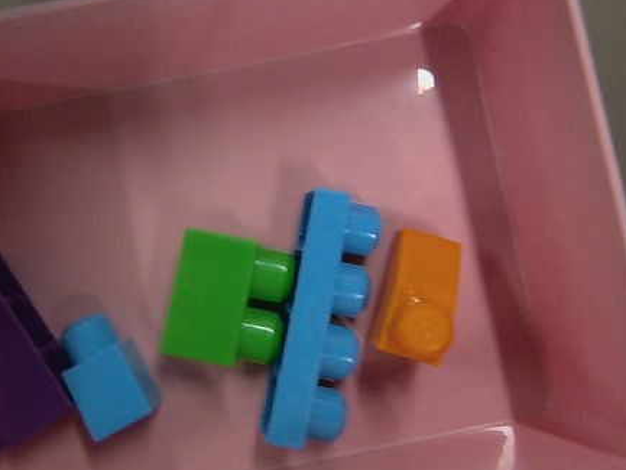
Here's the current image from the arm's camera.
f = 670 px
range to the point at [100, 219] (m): 0.36
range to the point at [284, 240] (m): 0.37
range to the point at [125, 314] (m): 0.36
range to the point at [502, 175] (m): 0.37
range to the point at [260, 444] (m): 0.36
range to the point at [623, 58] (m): 0.38
